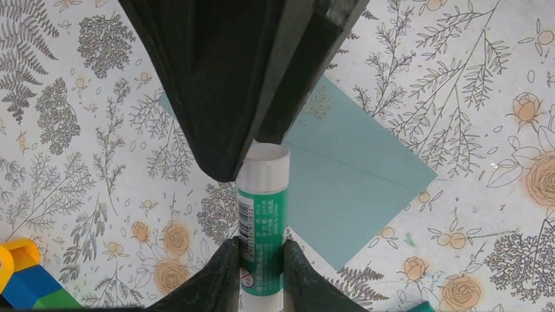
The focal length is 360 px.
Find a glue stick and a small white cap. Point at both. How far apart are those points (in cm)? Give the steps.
Glue stick: at (264, 175), depth ≈ 12.0 cm
Small white cap: at (261, 307), depth ≈ 15.9 cm
Offset across the image ≈ 5.6 cm
Depth offset = 15.9 − 12.0 = 3.9 cm
Straight-line distance = √(offset across the image² + depth offset²) = √(5.6² + 3.9²) = 6.8 cm
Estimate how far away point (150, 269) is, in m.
0.353
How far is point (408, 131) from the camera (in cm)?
27.2
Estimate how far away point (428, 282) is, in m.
0.284
